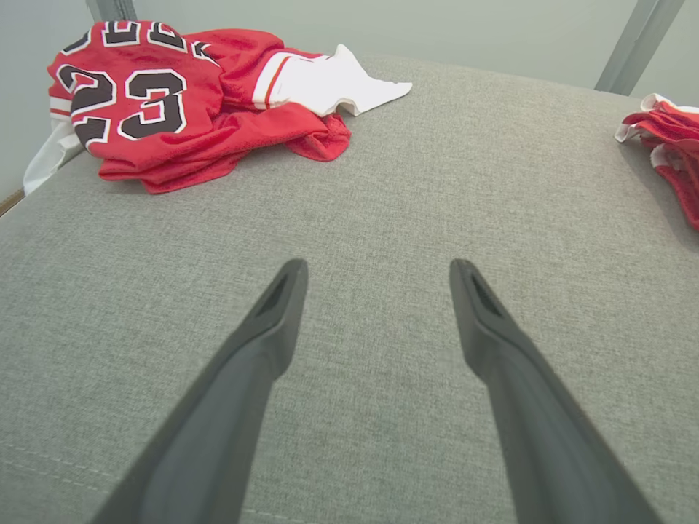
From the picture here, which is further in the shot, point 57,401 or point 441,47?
point 441,47

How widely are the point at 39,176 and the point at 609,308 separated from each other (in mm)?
456

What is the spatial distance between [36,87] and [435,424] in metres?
0.74

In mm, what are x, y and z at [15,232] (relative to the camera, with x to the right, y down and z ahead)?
(-215, -19, 229)

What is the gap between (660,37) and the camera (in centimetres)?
57.6

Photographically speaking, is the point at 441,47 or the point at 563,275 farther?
the point at 441,47

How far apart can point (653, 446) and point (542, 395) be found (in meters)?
0.15

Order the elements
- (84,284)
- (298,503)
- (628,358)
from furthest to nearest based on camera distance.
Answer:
(84,284) > (628,358) > (298,503)

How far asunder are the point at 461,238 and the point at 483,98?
7.93 inches

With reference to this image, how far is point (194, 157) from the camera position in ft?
0.77

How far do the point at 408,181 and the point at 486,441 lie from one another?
0.17 meters

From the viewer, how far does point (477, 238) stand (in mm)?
217

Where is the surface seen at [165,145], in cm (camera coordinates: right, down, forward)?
(-11.4, -7.3, 22.3)

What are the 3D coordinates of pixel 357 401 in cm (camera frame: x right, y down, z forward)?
(0.4, 6.5, 16.7)

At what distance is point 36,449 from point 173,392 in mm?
67

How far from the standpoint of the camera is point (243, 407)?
7.1 cm

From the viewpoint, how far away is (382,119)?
301 mm

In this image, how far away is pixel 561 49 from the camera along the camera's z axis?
0.63m

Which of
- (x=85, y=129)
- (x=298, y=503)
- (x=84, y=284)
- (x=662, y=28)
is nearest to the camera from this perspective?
(x=298, y=503)

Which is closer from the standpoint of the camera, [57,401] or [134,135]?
[57,401]

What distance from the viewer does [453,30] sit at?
643 millimetres

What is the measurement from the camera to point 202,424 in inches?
2.53

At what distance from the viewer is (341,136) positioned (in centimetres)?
26.9
